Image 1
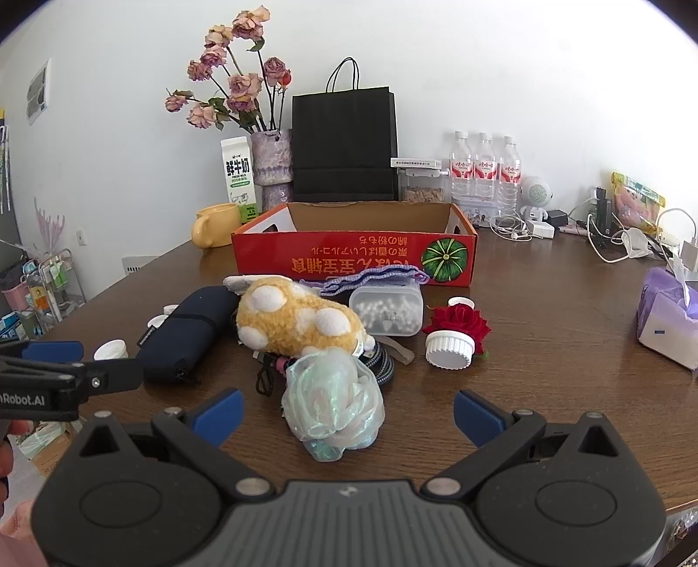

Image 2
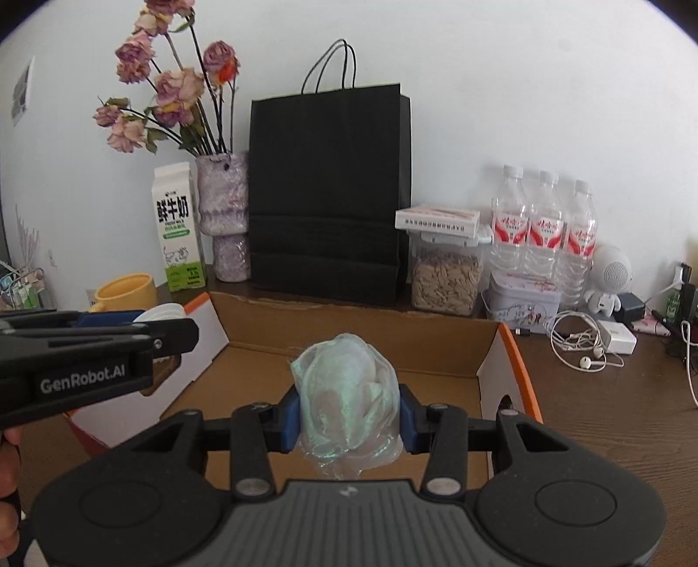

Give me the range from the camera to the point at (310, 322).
The z-distance from the camera to the point at (310, 322) is 34.1 cm.
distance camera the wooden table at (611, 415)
The distance from the camera to the wooden table at (611, 415) comes out to 25.3 cm.
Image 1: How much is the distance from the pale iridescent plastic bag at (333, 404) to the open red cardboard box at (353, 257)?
Between the pale iridescent plastic bag at (333, 404) and the open red cardboard box at (353, 257), the distance is 26.7 cm.
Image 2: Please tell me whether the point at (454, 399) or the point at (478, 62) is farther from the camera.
For the point at (454, 399) versus the point at (478, 62), the deeper object is the point at (478, 62).
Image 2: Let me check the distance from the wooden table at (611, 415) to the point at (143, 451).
The segment joining the wooden table at (611, 415) and the point at (143, 451) has a length of 39.1 cm.
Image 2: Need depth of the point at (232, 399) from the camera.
Measured from the camera, the point at (232, 399) is 30.1 cm away.
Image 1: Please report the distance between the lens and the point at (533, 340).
The distance from the camera to the point at (533, 340) is 29.6 cm.
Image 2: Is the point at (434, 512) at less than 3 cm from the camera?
nope
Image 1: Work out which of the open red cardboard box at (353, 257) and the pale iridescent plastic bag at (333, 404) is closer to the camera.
Of the open red cardboard box at (353, 257) and the pale iridescent plastic bag at (333, 404), nearest the camera position is the pale iridescent plastic bag.
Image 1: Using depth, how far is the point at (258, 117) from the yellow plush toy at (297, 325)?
Taking depth into account, the point at (258, 117) and the yellow plush toy at (297, 325) are 70.1 cm apart.
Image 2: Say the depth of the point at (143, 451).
The range from the camera to the point at (143, 451) is 6.5 cm.
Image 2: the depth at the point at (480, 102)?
The estimated depth of the point at (480, 102) from the camera is 41.0 cm.
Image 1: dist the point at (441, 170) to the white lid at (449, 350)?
Measured in 3D, the distance from the point at (441, 170) to the white lid at (449, 350) is 57.0 cm.
